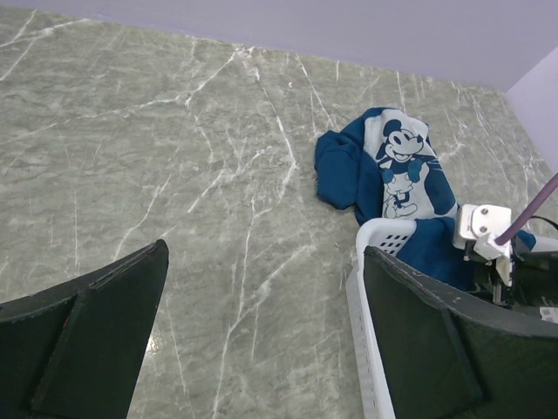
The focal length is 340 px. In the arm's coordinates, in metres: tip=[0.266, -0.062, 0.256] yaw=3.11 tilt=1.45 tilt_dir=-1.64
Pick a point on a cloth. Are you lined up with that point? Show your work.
Cloth: at (378, 166)
Spot straight below the gripper: (194, 348)
Error right in the picture ≈ 0.212 m
Error up in the picture ≈ 0.246 m
Picture right, in the arm's axes = (cos(yaw), sin(yaw)) = (cos(3.11), sin(3.11)) = (-1.000, 0.032)
Picture up, in the arm's axes = (-sin(yaw), cos(yaw)) = (-0.032, -1.000)
Move = error right · picture right + error up · picture up = 0.212 · (-1.000, 0.032) + 0.246 · (-0.032, -1.000) = (-0.220, -0.239) m
Goal = tip + move = (0.266, -0.062) + (-0.220, -0.239) = (0.046, -0.301) m
Length of the move = √((-0.220)² + (-0.239)²) = 0.325 m
Lined up (within 0.02 m)? 0.325 ≥ 0.02, so no
